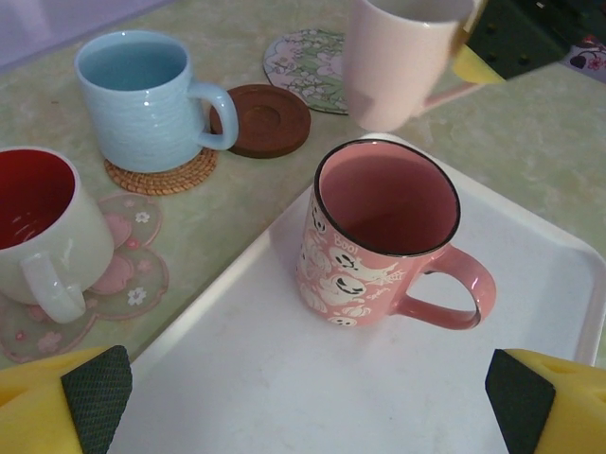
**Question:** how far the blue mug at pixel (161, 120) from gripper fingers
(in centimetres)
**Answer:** 26.6 centimetres

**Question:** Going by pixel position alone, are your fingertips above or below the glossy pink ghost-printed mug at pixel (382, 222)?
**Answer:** Below

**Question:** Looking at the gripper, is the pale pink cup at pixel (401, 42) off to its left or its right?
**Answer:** Right

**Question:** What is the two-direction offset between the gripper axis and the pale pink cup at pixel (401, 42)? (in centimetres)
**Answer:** Right 5.8 centimetres, then up 6.0 centimetres

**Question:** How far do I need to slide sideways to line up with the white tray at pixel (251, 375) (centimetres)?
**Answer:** Left 4.0 centimetres

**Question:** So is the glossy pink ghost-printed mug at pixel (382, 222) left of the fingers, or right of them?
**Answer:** Right

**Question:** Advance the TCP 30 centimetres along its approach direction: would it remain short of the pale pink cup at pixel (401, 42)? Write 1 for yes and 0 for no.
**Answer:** 0

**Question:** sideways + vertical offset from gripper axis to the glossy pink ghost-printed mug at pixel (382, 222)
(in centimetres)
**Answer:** Right 5.6 centimetres, then down 6.3 centimetres

